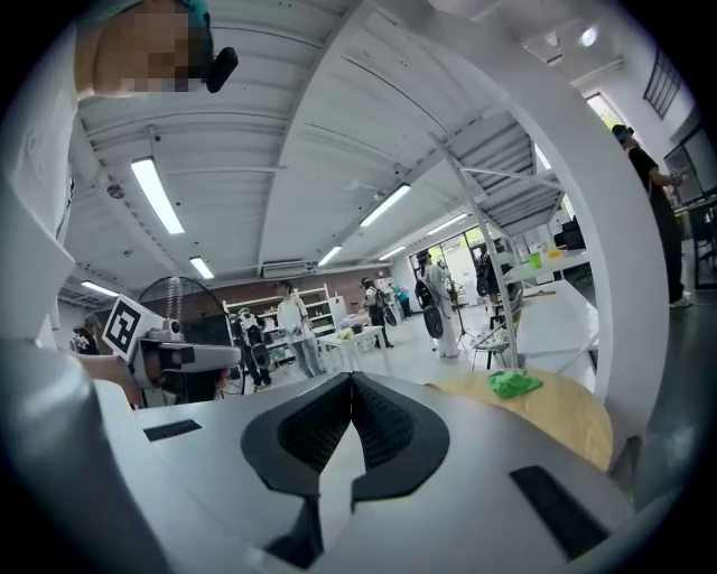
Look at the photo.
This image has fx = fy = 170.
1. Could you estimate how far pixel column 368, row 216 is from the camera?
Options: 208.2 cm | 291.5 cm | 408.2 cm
291.5 cm
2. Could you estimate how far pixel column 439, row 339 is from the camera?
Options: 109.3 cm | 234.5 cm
234.5 cm
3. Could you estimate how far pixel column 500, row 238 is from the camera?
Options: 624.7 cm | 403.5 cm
403.5 cm
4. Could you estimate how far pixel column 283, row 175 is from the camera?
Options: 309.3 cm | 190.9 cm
190.9 cm
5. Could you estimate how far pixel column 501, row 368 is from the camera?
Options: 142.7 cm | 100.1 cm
142.7 cm
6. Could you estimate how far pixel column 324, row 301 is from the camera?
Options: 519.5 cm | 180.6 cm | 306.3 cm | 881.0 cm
519.5 cm
